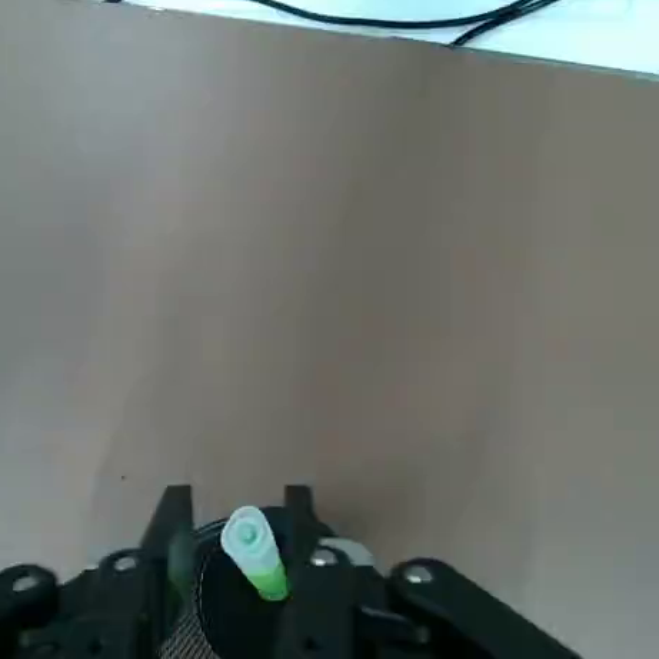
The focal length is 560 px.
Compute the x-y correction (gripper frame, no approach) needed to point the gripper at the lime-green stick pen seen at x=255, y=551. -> Right by 4 mm; down by 10 mm.
